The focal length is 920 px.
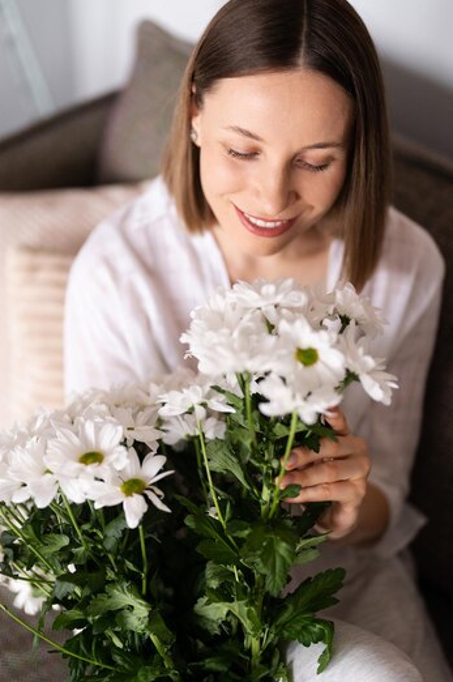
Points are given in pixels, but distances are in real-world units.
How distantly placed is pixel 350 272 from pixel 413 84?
524 mm

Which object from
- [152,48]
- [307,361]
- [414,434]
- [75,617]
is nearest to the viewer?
[307,361]

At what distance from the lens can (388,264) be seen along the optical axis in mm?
1307

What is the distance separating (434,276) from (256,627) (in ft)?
2.10

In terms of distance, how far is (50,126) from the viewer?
176 cm

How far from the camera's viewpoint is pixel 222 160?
1051 mm

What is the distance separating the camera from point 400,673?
950 millimetres

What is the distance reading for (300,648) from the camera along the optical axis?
964mm

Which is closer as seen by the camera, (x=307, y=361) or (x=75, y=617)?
(x=307, y=361)

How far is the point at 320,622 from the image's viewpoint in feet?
2.90

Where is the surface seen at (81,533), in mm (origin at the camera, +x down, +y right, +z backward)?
(174, -131, -831)

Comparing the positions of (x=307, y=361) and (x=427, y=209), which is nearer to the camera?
(x=307, y=361)

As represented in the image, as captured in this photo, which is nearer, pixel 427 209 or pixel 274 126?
pixel 274 126

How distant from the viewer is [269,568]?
769 millimetres

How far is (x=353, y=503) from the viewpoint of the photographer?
3.33 feet

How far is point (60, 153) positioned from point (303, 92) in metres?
0.86

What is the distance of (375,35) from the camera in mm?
1602

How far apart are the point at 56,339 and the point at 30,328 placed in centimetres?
4

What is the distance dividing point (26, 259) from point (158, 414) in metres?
0.61

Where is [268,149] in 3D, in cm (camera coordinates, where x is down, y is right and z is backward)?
(-21, 5, -101)

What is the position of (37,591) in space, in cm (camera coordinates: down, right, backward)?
(25, -19, -93)

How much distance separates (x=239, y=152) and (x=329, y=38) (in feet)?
0.51

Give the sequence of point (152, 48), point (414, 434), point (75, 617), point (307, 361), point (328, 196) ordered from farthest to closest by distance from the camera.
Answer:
point (152, 48) → point (414, 434) → point (328, 196) → point (75, 617) → point (307, 361)
